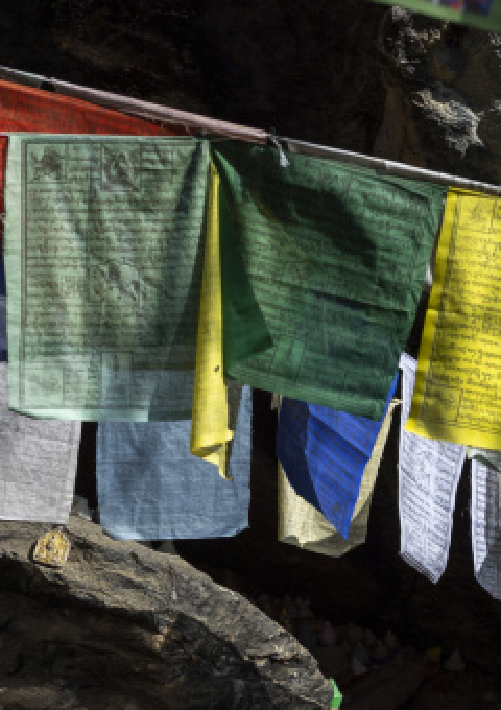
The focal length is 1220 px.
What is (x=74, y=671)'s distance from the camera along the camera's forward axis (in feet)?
13.9

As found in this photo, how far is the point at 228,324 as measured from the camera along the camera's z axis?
2666 millimetres

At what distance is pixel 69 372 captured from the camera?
269 centimetres

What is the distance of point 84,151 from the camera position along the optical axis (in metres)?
2.60

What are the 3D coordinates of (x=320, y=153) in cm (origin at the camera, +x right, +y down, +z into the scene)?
(16, -45, 278)

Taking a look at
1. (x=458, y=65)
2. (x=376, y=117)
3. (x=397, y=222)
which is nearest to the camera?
(x=397, y=222)

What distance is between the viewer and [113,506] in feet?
10.1

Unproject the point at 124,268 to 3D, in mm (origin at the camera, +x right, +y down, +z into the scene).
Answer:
(-267, -182, 2650)

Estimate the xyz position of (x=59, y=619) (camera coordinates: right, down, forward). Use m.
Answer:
(-0.66, 0.91, 4.22)

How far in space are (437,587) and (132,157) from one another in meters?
3.59

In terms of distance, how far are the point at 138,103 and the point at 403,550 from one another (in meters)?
1.40

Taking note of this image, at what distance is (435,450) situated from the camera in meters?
3.33

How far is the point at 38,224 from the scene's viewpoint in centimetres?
262

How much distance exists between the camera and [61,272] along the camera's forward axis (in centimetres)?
265

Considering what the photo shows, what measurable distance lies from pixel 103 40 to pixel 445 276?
227 cm

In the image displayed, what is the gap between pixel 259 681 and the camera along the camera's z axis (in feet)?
14.3

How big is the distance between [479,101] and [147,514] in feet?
5.61

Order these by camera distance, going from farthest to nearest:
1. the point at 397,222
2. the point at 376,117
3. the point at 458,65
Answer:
1. the point at 376,117
2. the point at 458,65
3. the point at 397,222

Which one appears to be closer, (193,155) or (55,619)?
(193,155)

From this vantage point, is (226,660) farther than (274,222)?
Yes

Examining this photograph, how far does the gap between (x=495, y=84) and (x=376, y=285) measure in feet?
4.69

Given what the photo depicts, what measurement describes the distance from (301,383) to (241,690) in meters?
2.00

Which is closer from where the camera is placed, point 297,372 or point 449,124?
point 297,372
